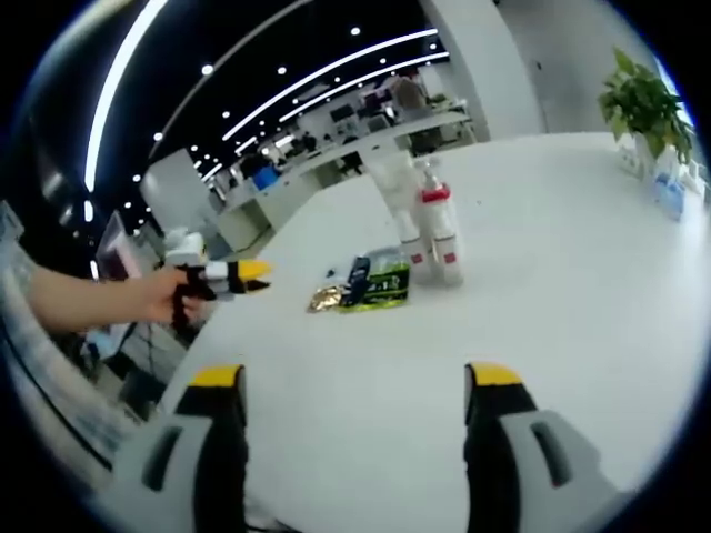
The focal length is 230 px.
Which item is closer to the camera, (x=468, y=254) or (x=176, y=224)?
(x=468, y=254)

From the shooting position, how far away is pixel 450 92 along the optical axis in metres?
3.865

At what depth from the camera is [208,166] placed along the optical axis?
422.5 centimetres

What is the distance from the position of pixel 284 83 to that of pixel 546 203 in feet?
17.500

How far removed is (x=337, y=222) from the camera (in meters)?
0.681

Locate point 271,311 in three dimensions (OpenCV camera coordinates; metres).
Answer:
(-0.174, 0.097, 0.452)

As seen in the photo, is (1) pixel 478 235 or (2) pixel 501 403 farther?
(1) pixel 478 235

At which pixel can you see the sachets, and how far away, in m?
[373, 287], 0.377 m

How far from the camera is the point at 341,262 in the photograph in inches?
19.22

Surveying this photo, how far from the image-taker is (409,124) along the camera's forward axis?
2.526m

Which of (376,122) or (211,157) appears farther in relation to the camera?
(211,157)

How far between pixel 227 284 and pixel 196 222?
4.455m

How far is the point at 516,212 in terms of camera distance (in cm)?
36.4

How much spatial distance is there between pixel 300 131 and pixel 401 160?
5.852 metres

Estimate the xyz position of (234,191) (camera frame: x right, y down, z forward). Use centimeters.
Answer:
(-185.8, -112.4, 311.3)

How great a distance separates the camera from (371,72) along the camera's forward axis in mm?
4013

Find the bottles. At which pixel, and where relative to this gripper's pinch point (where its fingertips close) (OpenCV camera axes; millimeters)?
[436, 228], offset (86, -100, 143)

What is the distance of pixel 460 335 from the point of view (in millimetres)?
243

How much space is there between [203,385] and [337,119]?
18.999 feet
